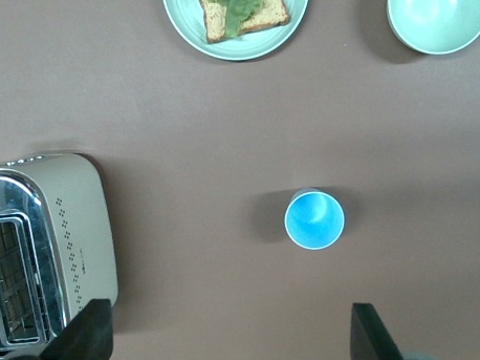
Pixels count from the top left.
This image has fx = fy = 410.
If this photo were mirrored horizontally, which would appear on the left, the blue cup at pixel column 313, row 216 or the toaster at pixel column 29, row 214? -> the blue cup
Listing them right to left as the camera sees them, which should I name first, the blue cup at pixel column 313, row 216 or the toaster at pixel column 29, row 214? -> the blue cup
